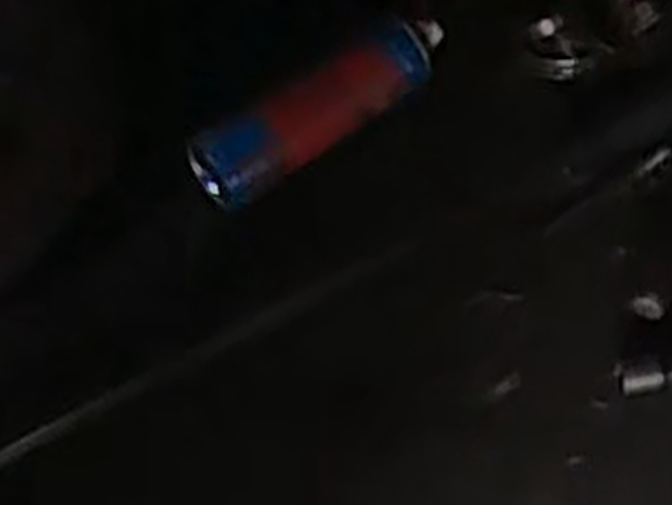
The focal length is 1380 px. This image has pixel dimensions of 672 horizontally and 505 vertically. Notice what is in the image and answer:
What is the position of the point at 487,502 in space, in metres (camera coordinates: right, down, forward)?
(0.084, 0.138, 0.759)

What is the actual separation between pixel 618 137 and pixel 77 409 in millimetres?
373

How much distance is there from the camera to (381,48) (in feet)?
2.81

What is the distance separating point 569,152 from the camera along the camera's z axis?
2.828 feet

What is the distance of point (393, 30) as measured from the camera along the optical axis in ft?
2.85

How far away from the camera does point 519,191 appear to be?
850mm

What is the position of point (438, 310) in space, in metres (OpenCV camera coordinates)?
(0.061, 0.034, 0.817)

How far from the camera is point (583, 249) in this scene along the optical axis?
0.83 meters

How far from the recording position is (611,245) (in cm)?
83.3

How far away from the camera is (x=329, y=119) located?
0.84 metres

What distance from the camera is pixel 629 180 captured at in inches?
33.55

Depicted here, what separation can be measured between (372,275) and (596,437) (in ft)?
0.54

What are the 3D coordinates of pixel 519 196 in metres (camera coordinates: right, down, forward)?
(0.113, -0.034, 0.849)

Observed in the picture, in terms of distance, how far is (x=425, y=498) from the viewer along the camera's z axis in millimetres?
763
